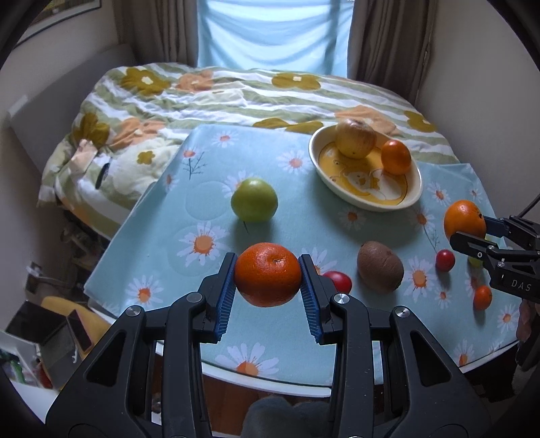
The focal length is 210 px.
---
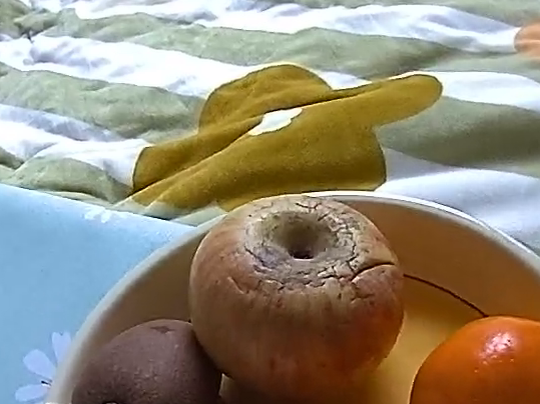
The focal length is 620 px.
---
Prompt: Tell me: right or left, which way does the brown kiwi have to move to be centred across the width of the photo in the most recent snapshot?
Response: right

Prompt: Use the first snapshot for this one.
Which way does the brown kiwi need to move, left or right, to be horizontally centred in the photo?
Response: left

